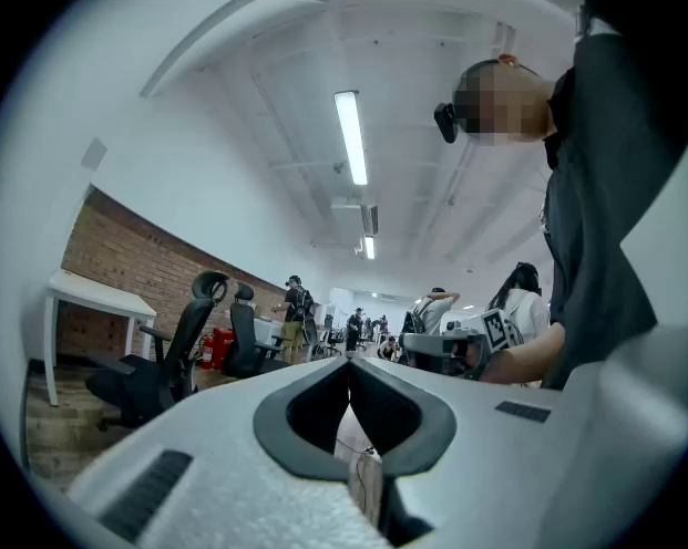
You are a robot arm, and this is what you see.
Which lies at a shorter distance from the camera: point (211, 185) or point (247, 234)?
Point (211, 185).
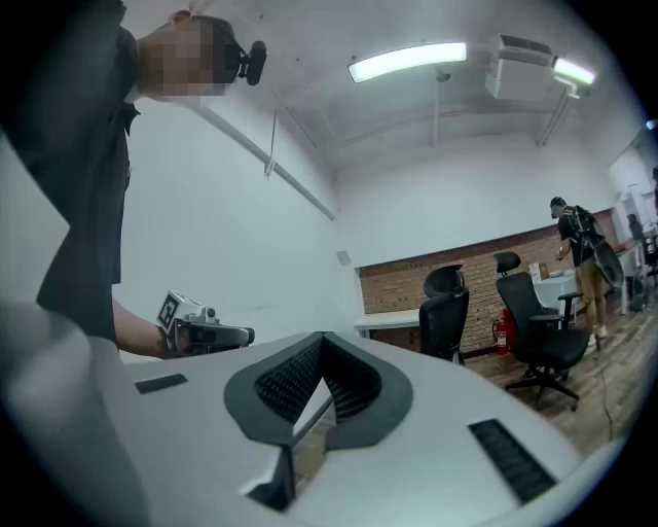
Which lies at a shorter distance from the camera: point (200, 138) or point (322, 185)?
Point (200, 138).
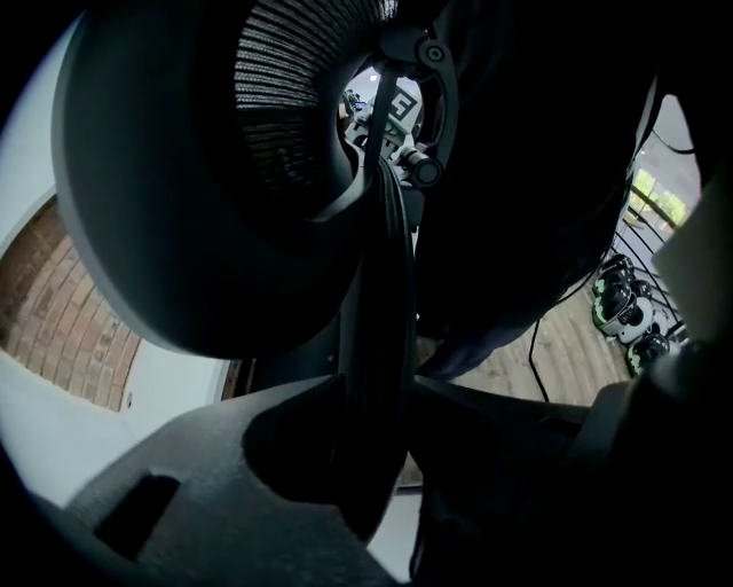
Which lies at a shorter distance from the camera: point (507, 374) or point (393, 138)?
Point (393, 138).
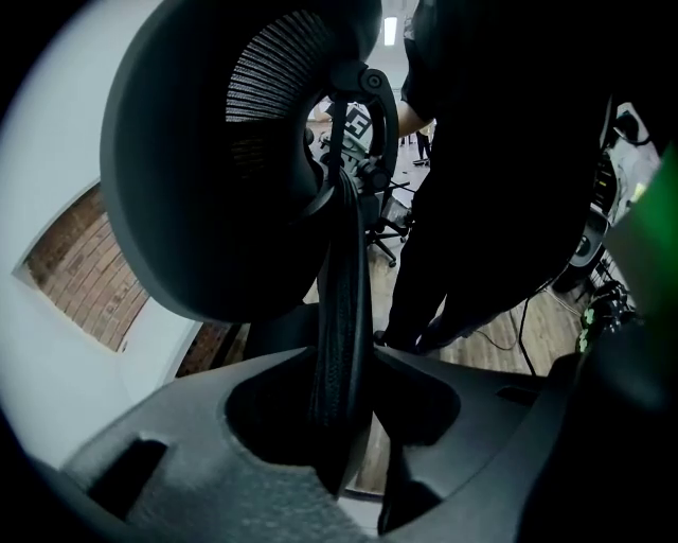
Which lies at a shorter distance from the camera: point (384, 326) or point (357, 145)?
Point (357, 145).
